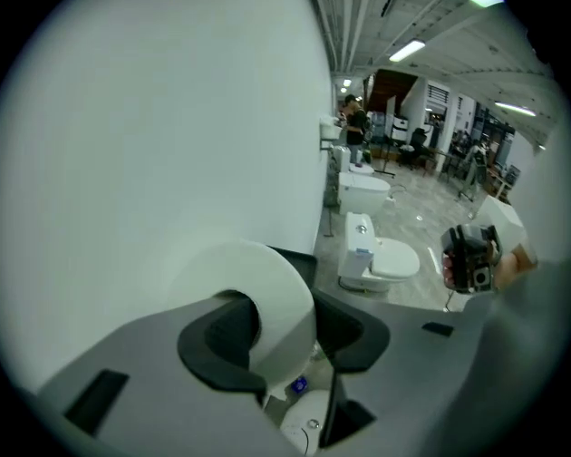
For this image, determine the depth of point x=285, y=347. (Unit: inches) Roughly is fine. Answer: 3 in
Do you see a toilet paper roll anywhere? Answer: Yes
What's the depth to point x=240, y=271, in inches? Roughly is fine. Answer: 3 in
